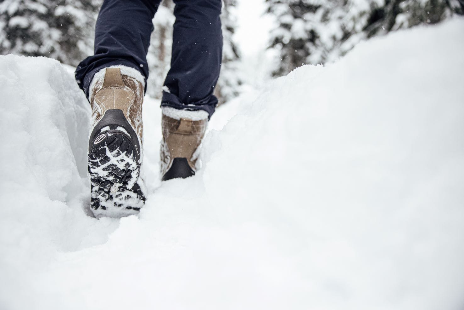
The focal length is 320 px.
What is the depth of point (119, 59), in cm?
76.1
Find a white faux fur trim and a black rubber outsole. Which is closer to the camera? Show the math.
White faux fur trim: at (123, 72), depth ≈ 75.0 cm
Black rubber outsole: at (114, 175), depth ≈ 65.0 cm
Depths: 65.0 < 75.0
Closer to the camera: black rubber outsole
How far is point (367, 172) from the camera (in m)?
0.458
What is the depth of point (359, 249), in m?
0.442
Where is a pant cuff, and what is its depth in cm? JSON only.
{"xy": [118, 63], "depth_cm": 74.9}
